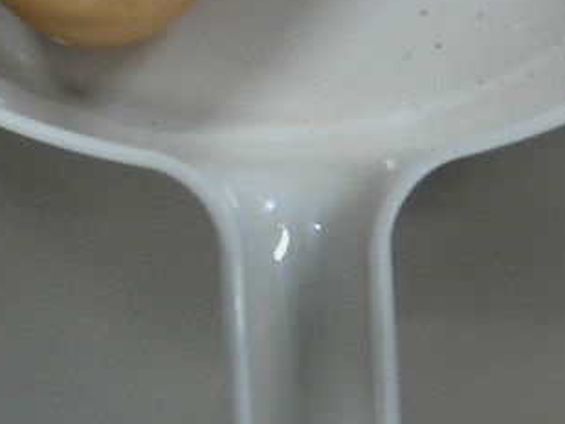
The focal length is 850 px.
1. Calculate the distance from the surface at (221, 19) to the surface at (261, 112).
About 0.025 meters, straight-line.
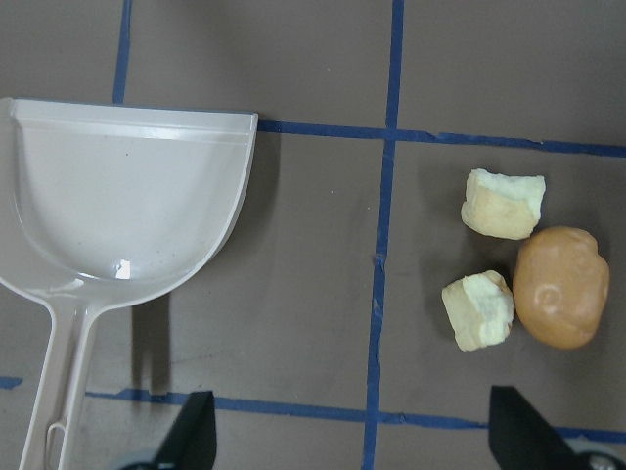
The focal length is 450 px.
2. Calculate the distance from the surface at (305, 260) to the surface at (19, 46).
About 0.316 meters, straight-line.
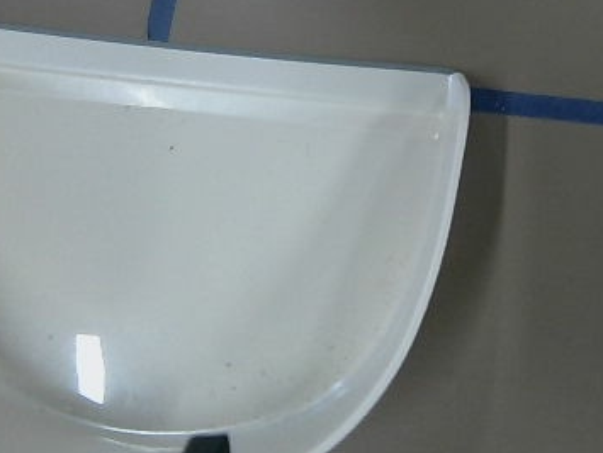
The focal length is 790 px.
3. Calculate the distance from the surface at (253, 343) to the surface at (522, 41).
About 0.152 meters, straight-line.
